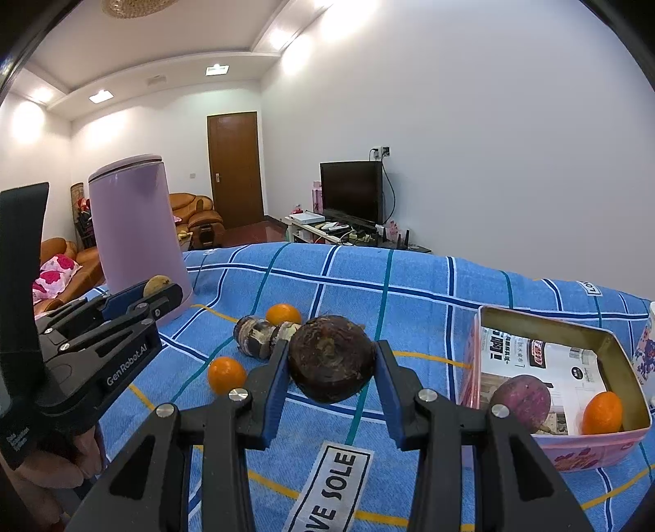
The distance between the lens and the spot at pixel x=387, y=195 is 1.7 m.
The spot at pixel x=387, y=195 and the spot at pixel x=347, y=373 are 1.8 m apart.
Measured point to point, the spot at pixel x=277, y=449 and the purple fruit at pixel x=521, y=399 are 0.2 m apart.
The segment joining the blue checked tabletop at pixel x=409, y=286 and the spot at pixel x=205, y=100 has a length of 4.6 m.
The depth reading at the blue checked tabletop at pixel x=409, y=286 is 0.3 m.
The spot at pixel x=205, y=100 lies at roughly 3.0 m from the camera.
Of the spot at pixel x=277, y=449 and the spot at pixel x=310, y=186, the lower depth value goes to the spot at pixel x=277, y=449.
